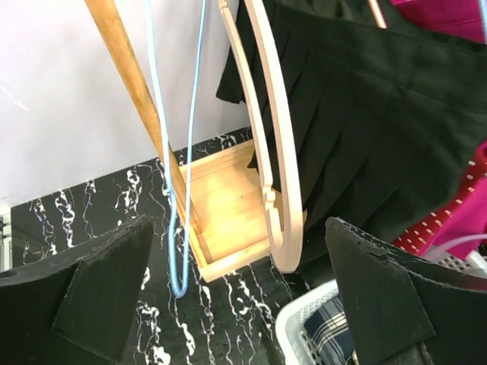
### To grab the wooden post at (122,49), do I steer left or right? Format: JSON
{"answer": "left"}

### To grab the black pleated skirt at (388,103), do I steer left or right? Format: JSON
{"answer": "right"}

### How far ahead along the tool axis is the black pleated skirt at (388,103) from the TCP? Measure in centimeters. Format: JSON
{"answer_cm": 13.1}

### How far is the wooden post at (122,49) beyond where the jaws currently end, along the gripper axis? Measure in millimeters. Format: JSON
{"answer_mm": 130}

